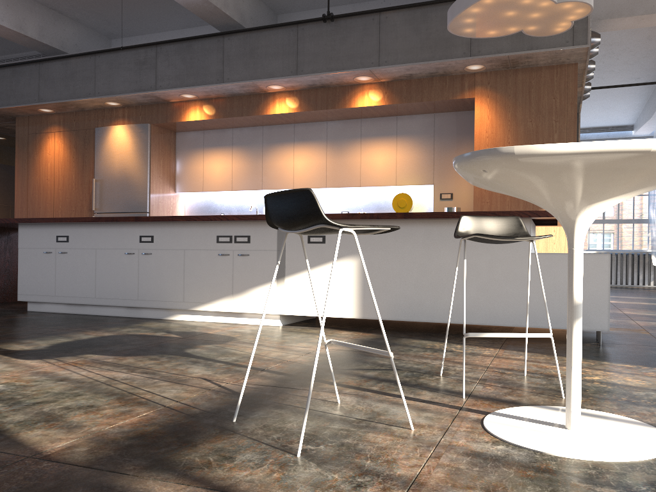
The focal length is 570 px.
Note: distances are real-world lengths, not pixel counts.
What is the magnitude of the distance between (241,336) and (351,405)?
6.96ft

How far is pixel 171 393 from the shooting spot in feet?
8.11

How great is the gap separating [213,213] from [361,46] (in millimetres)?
3489

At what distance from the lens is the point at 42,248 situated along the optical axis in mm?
5804

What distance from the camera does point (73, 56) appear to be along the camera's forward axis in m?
7.65

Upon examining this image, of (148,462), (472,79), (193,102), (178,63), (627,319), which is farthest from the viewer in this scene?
(193,102)

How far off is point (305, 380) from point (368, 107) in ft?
15.7

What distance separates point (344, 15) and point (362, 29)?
0.25 meters

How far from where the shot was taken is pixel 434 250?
4431mm

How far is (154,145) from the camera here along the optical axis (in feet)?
26.2

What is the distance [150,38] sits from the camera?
28.3 feet

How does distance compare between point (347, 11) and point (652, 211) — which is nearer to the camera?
point (347, 11)

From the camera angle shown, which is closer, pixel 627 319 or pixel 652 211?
pixel 627 319

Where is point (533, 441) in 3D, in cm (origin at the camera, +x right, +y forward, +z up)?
(60, 187, -60)

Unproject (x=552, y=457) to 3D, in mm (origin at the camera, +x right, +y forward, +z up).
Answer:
(615, 1740, -609)

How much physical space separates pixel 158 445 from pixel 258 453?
1.09 ft

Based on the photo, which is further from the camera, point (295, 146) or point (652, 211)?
point (652, 211)

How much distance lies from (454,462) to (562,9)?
4202mm

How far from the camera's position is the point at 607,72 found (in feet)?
33.1

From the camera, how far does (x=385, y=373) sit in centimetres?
298

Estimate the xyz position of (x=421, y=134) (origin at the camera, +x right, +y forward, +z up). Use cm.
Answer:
(88, 718, 157)

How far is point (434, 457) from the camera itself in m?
1.73

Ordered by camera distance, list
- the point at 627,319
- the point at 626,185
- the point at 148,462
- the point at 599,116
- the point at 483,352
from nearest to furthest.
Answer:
the point at 148,462
the point at 626,185
the point at 483,352
the point at 627,319
the point at 599,116
